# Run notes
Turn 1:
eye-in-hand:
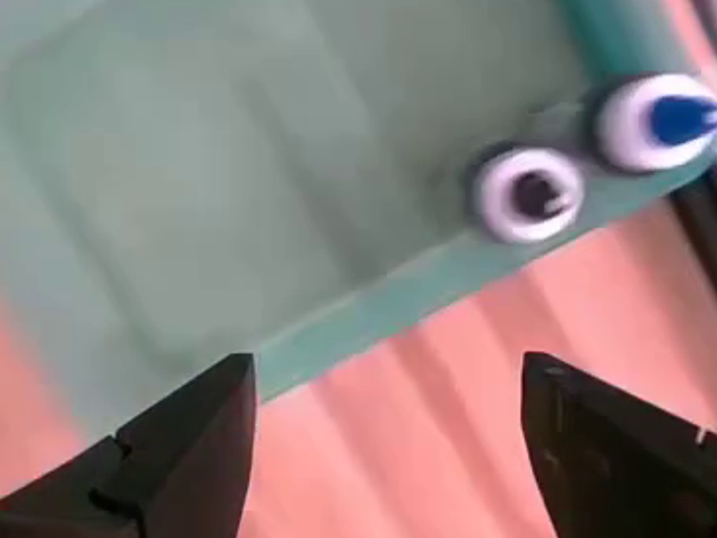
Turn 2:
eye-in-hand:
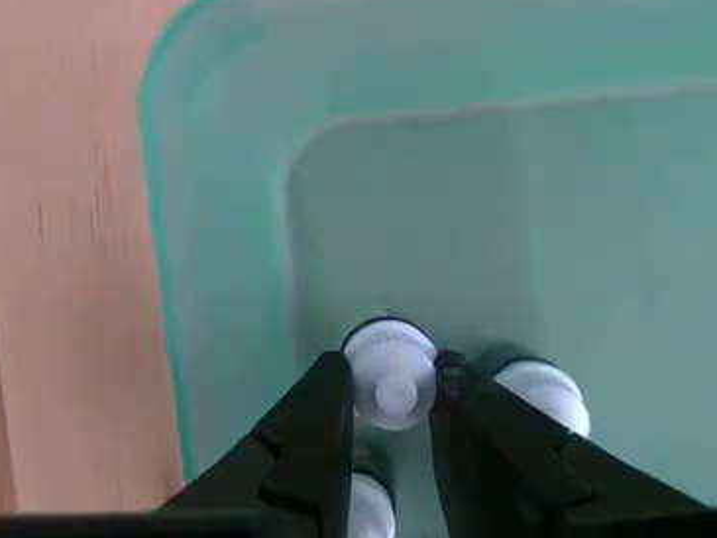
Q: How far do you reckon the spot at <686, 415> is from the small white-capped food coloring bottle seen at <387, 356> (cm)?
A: around 9.0 cm
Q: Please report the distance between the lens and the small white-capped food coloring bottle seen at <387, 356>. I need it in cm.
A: around 10.4 cm
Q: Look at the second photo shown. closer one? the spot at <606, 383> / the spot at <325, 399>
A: the spot at <325, 399>
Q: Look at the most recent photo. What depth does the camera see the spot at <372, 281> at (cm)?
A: around 15.5 cm
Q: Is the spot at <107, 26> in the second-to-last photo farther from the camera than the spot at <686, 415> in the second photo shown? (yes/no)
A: yes
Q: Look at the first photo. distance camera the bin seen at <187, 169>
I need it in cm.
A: around 28.4 cm
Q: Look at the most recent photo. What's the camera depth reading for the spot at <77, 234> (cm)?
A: around 15.7 cm
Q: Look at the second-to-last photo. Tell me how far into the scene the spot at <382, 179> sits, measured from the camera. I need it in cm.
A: around 28.6 cm
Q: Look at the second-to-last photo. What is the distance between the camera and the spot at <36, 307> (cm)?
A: around 29.3 cm
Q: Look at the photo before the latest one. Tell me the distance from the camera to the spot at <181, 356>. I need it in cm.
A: around 29.9 cm
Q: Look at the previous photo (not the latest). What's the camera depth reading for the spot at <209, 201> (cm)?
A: around 28.7 cm
